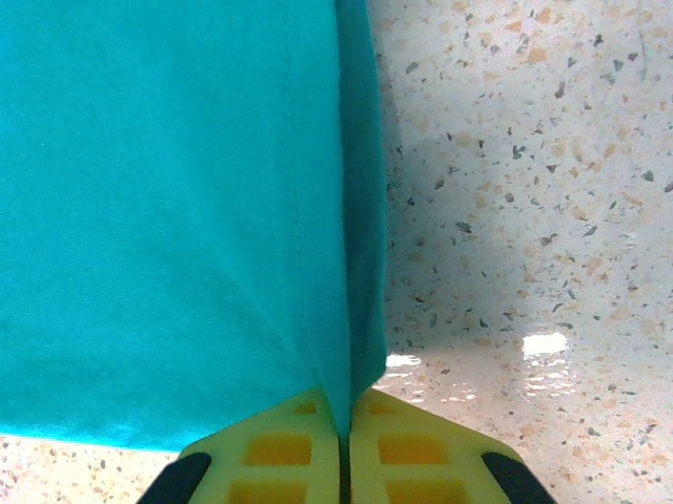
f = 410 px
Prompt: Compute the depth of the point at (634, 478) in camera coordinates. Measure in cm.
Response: 11.1 centimetres

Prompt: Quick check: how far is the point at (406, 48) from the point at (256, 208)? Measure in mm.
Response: 58 millimetres

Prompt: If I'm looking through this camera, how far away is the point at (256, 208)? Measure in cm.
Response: 11.6 centimetres

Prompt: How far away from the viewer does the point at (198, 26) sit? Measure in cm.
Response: 10.9 centimetres

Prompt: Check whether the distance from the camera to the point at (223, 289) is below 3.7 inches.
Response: no

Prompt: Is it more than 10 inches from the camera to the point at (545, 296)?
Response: no

